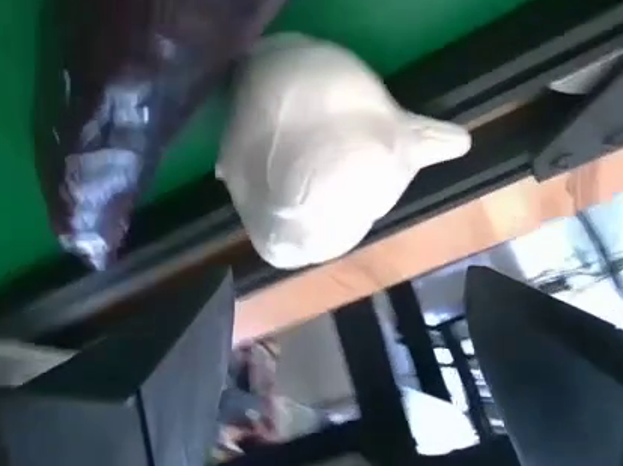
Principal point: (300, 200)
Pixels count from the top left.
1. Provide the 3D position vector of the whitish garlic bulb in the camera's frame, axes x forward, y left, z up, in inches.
(4.4, -0.2, 0.4)
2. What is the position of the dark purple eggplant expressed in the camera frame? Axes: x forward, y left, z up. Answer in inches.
(3.8, 1.2, 1.1)
